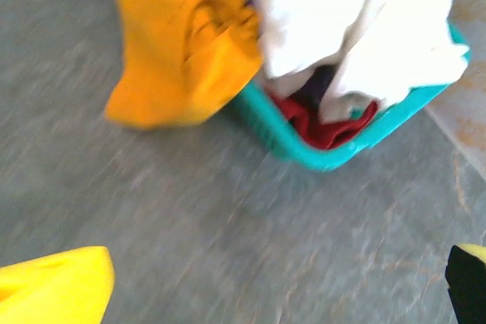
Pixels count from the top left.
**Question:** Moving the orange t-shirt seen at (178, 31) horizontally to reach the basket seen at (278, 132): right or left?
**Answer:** Right

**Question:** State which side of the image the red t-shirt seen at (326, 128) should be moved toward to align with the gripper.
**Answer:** Left

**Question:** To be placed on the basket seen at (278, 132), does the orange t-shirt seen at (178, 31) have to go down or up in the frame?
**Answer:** Down

